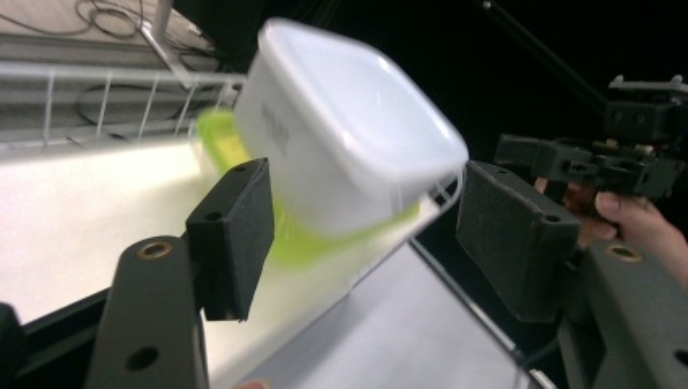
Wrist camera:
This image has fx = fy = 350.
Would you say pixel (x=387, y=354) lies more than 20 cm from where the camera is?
yes
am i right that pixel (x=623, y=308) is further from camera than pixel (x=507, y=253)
no
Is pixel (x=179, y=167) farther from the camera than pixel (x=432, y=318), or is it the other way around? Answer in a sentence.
Pixel (x=432, y=318) is more distant.
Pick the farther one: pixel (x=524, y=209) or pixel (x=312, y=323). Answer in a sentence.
My answer is pixel (x=312, y=323).
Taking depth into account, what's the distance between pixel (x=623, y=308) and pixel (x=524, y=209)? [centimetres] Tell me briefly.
Straight line: 3.0 cm.
